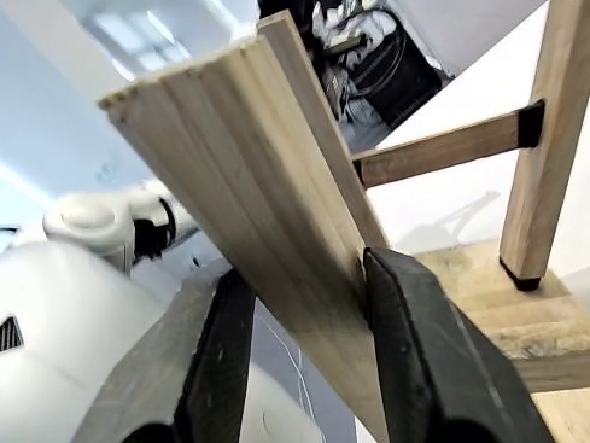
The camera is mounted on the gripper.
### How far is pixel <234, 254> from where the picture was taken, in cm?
8.0 centimeters

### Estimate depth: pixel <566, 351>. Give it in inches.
3.6 inches

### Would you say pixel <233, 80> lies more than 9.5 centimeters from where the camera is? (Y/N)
N

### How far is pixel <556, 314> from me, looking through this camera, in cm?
22.4 centimeters

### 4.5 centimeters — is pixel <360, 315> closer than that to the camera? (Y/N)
N

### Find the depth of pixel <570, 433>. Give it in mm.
196 millimeters

